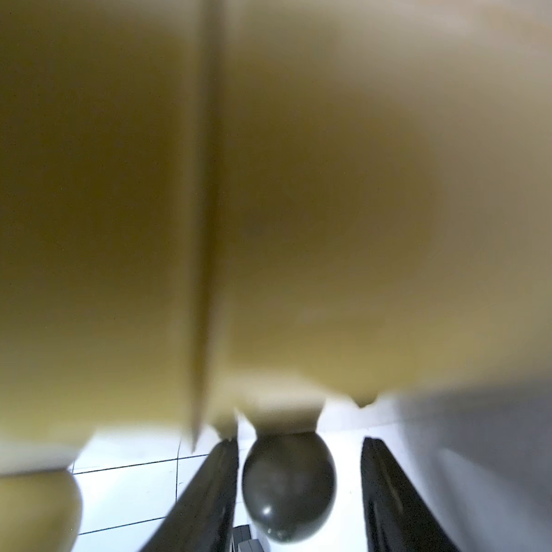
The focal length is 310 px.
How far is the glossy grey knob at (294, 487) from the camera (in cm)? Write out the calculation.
Actual size ≈ 2.6 cm
Opposite edges: (242, 491), (335, 484)
Size in pixels = √((335 − 242)² + (491 − 484)²) = 93 px
Depth = focal length × actual size / size in pixels = 310 × 2.6 / 93 = 8.7 cm
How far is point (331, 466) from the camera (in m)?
0.090
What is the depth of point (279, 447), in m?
0.088
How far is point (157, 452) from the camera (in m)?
0.554
